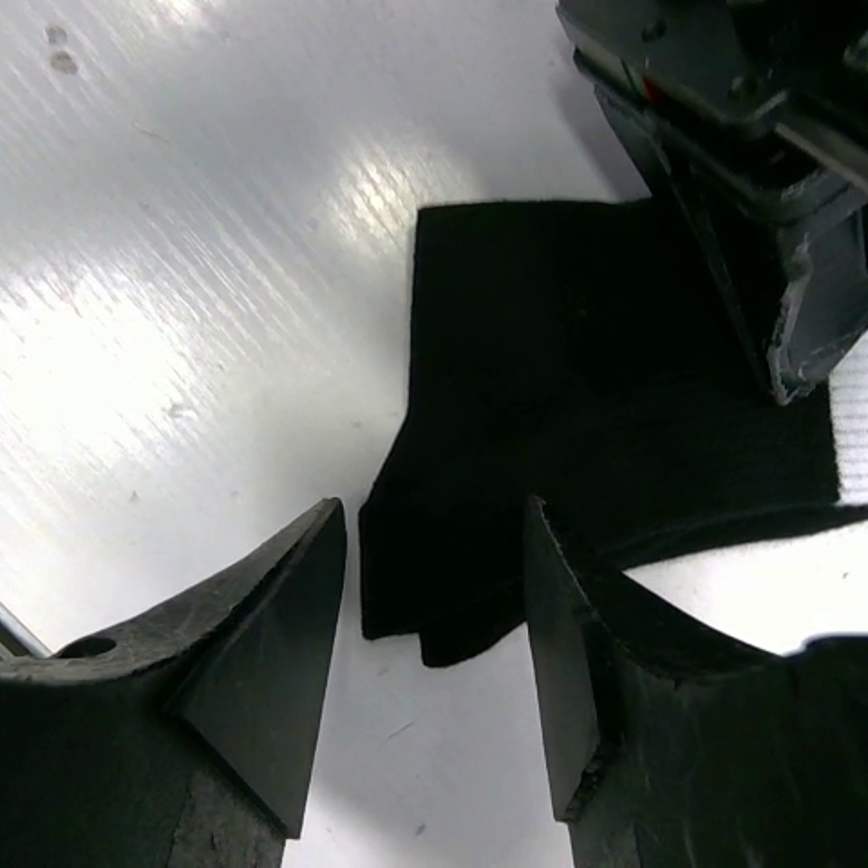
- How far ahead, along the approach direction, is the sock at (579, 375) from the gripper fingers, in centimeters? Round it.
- roughly 3 cm
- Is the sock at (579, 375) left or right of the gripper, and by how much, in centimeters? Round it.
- 3 cm to the right
